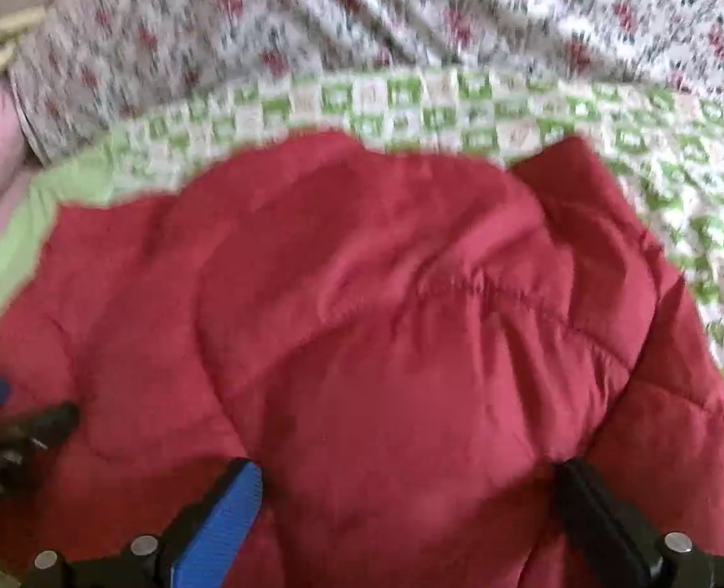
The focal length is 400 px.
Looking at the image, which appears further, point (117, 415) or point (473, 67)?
point (473, 67)

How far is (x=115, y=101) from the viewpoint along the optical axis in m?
0.50

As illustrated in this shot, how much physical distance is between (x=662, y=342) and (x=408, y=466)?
97 millimetres

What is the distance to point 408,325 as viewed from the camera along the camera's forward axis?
121 millimetres

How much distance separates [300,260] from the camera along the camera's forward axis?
0.478 feet

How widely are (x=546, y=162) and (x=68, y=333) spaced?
276 mm

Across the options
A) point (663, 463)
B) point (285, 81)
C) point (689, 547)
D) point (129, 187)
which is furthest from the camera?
point (129, 187)

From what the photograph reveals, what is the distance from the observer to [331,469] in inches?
3.82

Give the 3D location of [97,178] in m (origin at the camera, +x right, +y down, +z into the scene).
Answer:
(-0.448, -0.209, 0.541)

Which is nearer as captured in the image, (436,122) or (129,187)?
(436,122)

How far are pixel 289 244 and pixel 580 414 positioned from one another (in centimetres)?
12.1

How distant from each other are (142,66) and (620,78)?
25.51 inches

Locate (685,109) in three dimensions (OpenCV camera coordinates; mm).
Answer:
(382, -251, 328)

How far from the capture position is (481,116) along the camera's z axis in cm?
38.4

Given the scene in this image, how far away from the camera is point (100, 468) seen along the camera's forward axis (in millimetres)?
113

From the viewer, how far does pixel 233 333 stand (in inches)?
5.23

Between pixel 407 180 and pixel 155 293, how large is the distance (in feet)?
0.40

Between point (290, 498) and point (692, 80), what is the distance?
0.61 meters

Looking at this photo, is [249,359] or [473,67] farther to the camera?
[473,67]

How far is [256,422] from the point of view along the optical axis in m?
0.11

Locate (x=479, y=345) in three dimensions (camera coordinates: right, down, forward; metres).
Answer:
(0.035, 0.015, 0.114)

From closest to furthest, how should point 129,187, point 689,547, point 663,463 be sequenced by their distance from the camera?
point 689,547
point 663,463
point 129,187

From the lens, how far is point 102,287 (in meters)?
0.19
